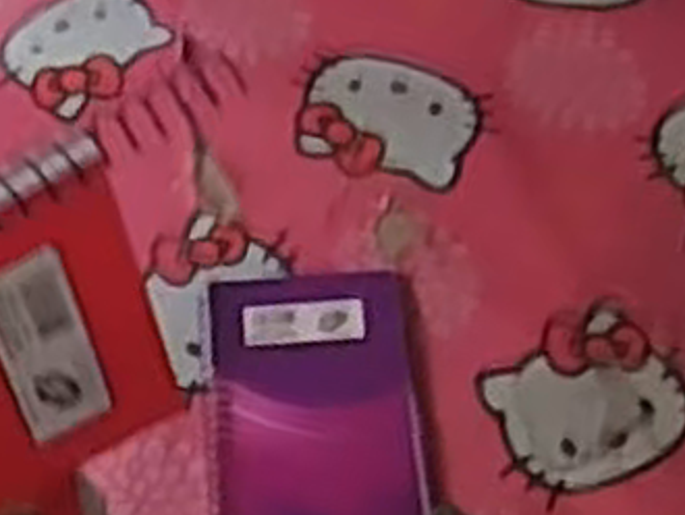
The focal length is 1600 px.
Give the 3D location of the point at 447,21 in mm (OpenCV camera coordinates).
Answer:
(50, -113, 774)

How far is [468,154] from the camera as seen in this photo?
0.728m

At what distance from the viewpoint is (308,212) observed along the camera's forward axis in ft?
2.337

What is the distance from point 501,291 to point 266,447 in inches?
4.92

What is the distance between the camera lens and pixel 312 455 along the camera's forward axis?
2.097 ft

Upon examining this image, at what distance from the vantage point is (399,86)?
753 mm

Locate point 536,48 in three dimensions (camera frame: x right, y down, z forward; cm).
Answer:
(9.1, -9.8, 76.3)

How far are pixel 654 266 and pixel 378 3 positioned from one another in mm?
195

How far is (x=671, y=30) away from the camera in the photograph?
30.38 inches

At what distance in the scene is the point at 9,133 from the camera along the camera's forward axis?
0.742 metres

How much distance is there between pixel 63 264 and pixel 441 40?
1.543 feet

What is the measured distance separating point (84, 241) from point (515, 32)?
48.0 centimetres

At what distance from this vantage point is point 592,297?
2.241ft

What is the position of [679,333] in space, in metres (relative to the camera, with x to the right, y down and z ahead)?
(0.139, 0.032, 0.672)

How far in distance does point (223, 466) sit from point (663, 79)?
28.2 centimetres

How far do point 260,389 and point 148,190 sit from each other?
0.119 meters

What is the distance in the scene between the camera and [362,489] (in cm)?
63.3

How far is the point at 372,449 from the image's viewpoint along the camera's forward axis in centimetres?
64.1

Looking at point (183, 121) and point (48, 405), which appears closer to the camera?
point (48, 405)
